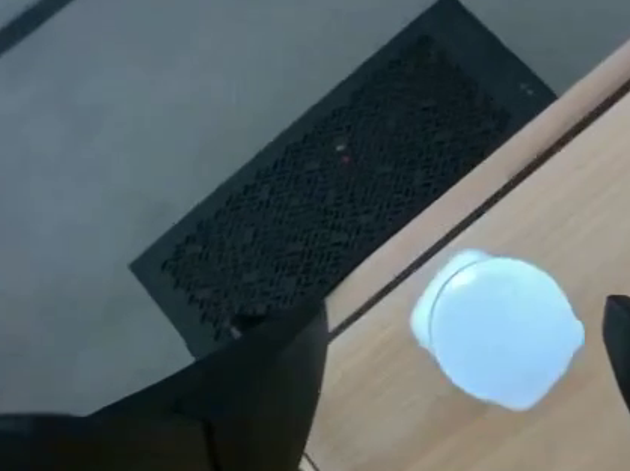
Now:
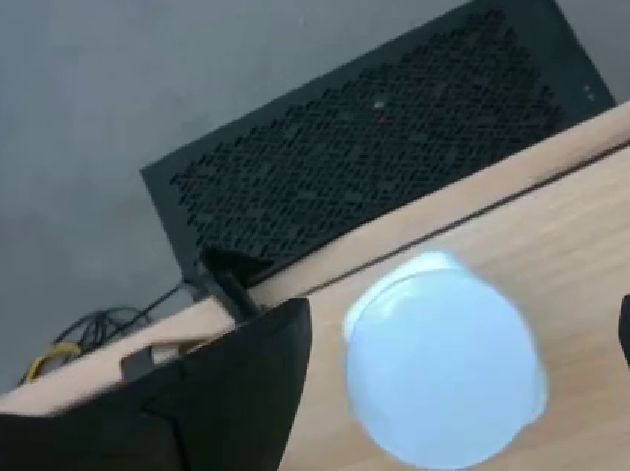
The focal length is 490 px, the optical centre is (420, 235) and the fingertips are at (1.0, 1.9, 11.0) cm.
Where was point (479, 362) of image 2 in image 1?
[529, 317]
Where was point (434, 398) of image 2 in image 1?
[502, 354]
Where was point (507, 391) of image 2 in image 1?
[552, 329]
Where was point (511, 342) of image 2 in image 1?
[548, 295]
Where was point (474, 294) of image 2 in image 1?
[508, 270]
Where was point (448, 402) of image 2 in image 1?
[513, 354]
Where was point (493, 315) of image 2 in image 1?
[528, 280]
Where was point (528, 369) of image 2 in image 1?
[566, 307]
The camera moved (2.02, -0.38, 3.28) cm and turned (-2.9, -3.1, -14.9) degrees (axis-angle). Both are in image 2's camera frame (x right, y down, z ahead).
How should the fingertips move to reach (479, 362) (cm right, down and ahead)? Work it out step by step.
Same point in image 1: (529, 317)
Lens distortion: small
With the camera's turn undone = (529, 317) rotated by (2.9, 3.1, 14.9) degrees = (534, 322)
Disparity in x = 534 − 479 = 55 px
Pixels from centre = 534 − 420 = 114 px
Depth = (focal length × move right − pixels from centre × move ahead) / disparity = (490 × 2.02 − 114 × 3.28) / 55 = (989.8 − 373.92) / 55 = 615.88 / 55 = 11.2 cm
Right of the camera = (x − centre x) × depth / focal length = (479 − 420) × 11.2 / 490 = 1.3 cm
Down from the camera = (y − centre y) × depth / focal length = (362 − 235) × 11.2 / 490 = 2.9 cm
From the fingertips = (right, down, depth) − fingertips = (1.3, 2.9, 11.2) − (1.0, 1.9, 11.0) = (0.3, 1.0, 0.2) cm
Between the fingers? maybe
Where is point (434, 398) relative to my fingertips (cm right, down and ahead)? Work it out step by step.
Same point in image 1: (502, 354)
Lens distortion: small
With the camera's turn undone = (502, 354) rotated by (2.9, 3.1, 14.9) degrees = (498, 350)
Disparity in x = 498 − 434 = 64 px
Pixels from centre = 498 − 420 = 78 px
Depth = (focal length × move right − pixels from centre × move ahead) / disparity = (490 × 2.02 − 78 × 3.28) / 64 = (989.8 − 255.84) / 64 = 733.96 / 64 = 11.5 cm
Right of the camera = (x − centre x) × depth / focal length = (434 − 420) × 11.5 / 490 = 0.3 cm
Down from the camera = (y − centre y) × depth / focal length = (398 − 235) × 11.5 / 490 = 3.8 cm
From the fingertips = (right, down, depth) − fingertips = (0.3, 3.8, 11.5) − (1.0, 1.9, 11.0) = (-0.7, 1.9, 0.5) cm
Between the fingers? no
